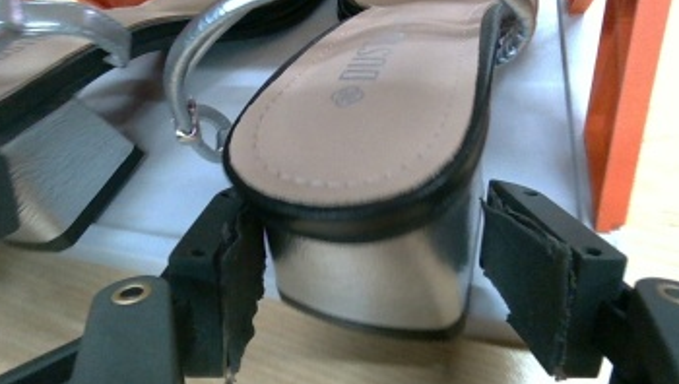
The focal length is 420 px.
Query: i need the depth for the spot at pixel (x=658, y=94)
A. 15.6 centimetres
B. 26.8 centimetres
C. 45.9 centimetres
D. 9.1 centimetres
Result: A.
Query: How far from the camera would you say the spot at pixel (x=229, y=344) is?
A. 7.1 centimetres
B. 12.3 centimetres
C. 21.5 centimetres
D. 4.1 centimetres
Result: A.
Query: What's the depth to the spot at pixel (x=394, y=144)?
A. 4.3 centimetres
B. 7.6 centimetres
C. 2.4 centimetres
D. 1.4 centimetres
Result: B.
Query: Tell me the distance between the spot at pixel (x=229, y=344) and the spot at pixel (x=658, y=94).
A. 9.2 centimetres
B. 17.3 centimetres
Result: B.
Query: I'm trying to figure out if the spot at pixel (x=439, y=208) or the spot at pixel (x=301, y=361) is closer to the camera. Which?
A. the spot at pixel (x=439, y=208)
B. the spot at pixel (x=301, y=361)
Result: A.
